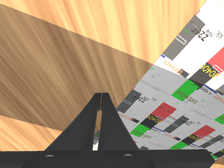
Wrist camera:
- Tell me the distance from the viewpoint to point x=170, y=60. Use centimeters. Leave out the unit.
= 9.8
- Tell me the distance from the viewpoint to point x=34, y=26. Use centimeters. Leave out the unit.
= 8.3
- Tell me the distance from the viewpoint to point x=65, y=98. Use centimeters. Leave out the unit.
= 11.9
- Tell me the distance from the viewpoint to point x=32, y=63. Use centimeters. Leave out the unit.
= 9.8
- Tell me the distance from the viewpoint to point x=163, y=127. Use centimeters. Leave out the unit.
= 14.5
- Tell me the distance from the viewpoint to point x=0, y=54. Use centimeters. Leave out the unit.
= 9.4
